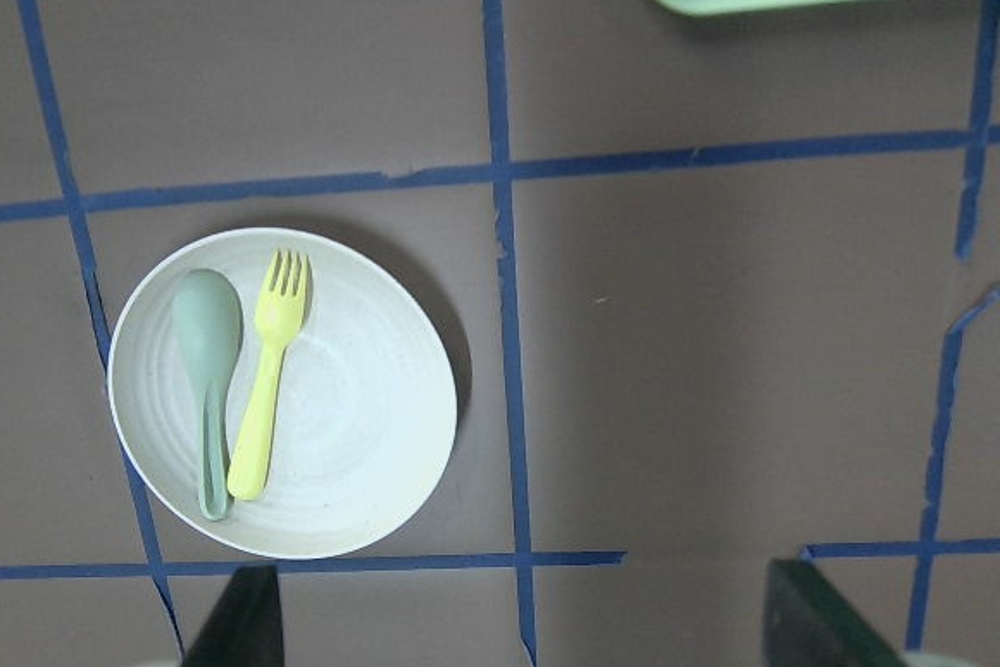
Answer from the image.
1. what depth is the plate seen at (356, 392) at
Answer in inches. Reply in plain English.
18.6 inches, roughly.
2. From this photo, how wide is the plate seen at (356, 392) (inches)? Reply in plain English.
7.8 inches
